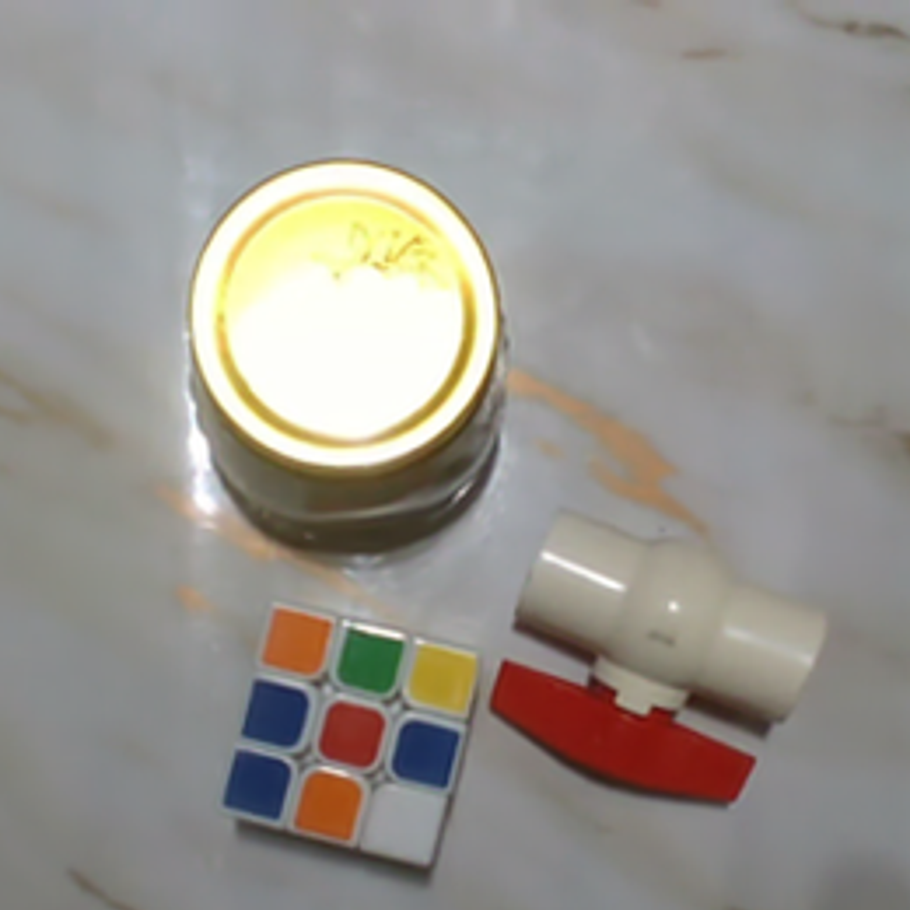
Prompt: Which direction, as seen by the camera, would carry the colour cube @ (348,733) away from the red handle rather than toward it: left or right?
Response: left

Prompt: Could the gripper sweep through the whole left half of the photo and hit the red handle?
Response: no

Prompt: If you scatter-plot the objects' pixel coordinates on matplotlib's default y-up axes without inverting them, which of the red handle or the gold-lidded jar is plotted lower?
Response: the gold-lidded jar

